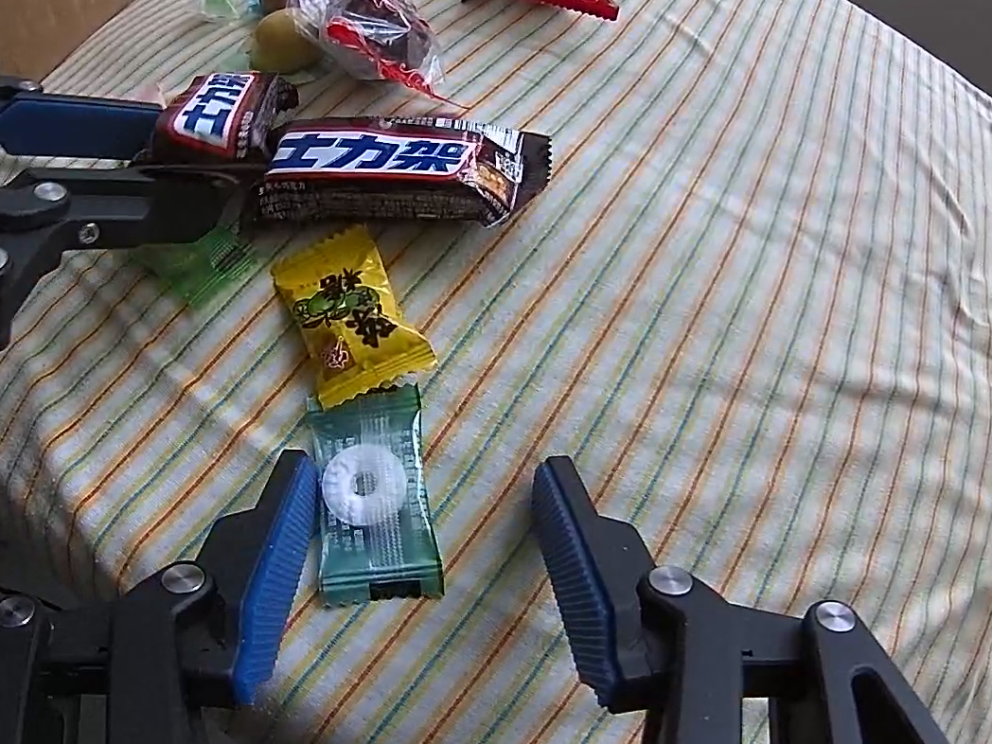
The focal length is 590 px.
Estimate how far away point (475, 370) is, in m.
0.137
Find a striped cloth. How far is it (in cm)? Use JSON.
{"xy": [828, 326], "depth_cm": 13.8}
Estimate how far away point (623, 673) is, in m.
0.062
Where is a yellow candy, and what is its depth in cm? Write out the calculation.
Position in the image: (333, 288)
Edges: (301, 333), (394, 296)
Size in pixels = √((394 − 301)² + (333 − 296)²) = 100 px
Real size ≈ 2.4 cm
Depth = focal length × real size ÷ size in pixels = 590 × 2.4 ÷ 100 = 14.2 cm
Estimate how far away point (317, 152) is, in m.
0.149
